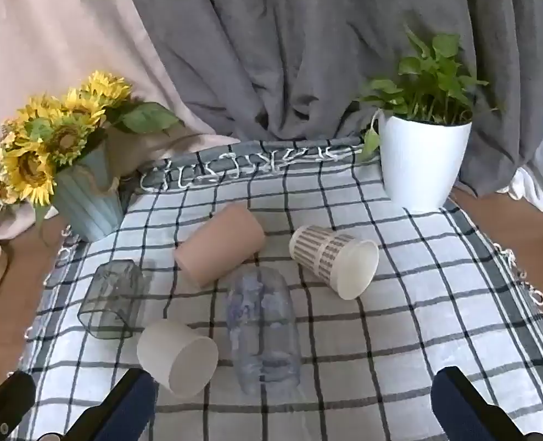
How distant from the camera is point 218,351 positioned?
1.160ft

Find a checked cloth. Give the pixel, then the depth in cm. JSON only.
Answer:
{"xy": [343, 390], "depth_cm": 29.8}

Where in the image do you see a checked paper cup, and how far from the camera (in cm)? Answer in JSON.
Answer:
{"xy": [335, 259], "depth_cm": 36.2}

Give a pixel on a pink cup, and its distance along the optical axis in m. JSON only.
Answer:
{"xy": [219, 250], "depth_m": 0.417}

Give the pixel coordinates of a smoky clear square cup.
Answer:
[112, 300]

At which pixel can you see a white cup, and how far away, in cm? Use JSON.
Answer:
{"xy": [178, 357], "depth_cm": 28.5}

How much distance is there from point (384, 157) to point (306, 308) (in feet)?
0.89

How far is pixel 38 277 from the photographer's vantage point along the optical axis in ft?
1.70

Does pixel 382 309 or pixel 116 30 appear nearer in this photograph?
pixel 382 309

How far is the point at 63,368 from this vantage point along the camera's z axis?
35.2cm

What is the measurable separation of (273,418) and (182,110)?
0.58 m

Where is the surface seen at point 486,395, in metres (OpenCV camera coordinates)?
(0.219, 0.170, 0.258)

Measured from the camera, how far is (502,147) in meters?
0.46

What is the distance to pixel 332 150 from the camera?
0.64m

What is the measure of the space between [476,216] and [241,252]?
1.247 feet

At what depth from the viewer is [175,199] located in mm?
619

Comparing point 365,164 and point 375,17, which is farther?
point 365,164

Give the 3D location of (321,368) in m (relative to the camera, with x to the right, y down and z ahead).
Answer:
(0.051, 0.151, 0.322)

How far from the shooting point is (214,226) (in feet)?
1.40

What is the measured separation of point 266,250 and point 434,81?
0.33m

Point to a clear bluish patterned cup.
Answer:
[263,330]

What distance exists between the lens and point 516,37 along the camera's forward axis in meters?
0.36

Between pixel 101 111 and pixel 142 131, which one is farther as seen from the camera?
pixel 142 131
